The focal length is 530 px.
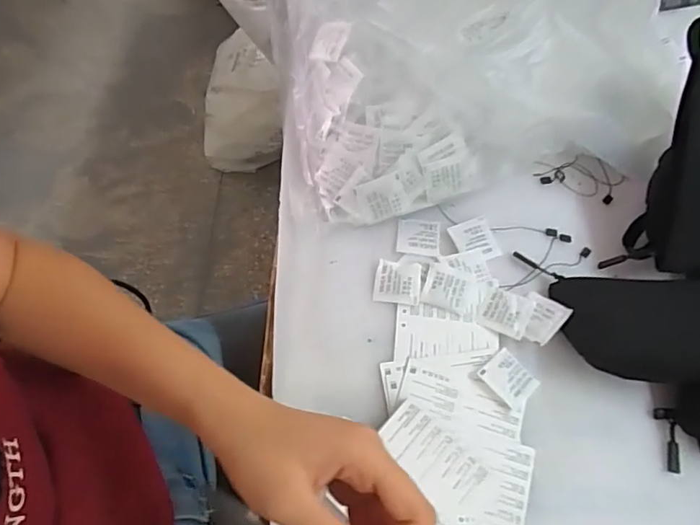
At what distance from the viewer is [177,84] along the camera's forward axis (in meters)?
1.598

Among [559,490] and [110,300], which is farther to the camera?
[559,490]

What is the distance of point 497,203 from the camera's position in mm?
527

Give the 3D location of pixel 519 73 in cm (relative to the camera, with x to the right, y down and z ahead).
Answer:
(14.0, -15.7, 45.2)

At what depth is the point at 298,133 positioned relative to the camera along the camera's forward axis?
0.546 meters

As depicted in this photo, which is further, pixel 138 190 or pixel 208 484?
pixel 138 190

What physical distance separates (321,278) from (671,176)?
1.091 ft

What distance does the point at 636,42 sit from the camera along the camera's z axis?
0.575 metres

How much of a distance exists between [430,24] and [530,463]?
400mm

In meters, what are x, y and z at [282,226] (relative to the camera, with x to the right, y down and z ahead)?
(-0.066, -0.034, 0.503)

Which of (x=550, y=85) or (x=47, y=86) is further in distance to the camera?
(x=47, y=86)

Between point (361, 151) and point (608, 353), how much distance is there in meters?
0.271

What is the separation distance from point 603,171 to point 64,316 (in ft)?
1.692

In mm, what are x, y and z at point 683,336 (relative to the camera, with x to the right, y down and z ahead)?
(259, 58, 434)

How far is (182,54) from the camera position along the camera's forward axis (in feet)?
5.423

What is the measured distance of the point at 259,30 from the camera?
3.353 ft

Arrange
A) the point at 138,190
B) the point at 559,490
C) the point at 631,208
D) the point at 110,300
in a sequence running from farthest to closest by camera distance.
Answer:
the point at 138,190 → the point at 631,208 → the point at 559,490 → the point at 110,300

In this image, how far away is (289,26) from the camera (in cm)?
57.8

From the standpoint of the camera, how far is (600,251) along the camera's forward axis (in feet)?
1.713

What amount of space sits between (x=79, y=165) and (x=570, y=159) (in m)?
1.320

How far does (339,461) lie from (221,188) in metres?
1.229

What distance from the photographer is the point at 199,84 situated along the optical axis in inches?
61.79

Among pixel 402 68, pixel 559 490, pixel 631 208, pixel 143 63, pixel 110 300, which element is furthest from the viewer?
pixel 143 63
